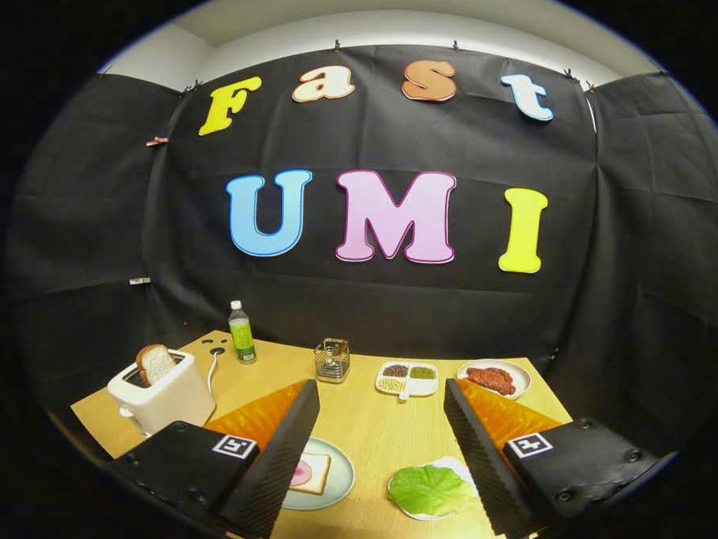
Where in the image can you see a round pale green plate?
(339, 481)

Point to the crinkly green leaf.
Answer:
[430, 491]

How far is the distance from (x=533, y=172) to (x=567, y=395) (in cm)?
97.6

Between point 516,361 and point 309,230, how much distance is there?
2.580 ft

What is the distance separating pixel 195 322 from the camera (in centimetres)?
95.8

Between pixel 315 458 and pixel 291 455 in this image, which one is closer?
pixel 291 455

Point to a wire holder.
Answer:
(332, 359)

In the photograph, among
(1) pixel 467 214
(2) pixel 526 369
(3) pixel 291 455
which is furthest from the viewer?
(1) pixel 467 214

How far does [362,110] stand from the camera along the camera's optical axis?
0.711m

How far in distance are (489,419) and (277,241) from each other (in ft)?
2.702

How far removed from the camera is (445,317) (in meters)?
0.774

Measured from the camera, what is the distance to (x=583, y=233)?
2.172 feet

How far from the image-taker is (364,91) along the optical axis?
0.698 meters

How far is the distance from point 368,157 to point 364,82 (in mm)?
360

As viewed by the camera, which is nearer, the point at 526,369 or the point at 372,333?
the point at 526,369

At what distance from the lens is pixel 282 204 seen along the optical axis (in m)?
0.802

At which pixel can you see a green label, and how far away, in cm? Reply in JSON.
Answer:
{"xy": [241, 332], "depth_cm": 67.3}

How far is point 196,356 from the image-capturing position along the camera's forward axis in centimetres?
69.4

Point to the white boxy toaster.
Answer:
(163,393)

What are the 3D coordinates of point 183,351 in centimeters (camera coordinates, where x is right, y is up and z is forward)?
(-61.6, -31.0, 71.1)

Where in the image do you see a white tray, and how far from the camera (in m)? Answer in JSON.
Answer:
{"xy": [457, 467], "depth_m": 0.290}

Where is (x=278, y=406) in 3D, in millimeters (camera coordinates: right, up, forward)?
(-42, -76, 108)

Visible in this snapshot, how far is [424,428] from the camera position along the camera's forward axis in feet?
1.373
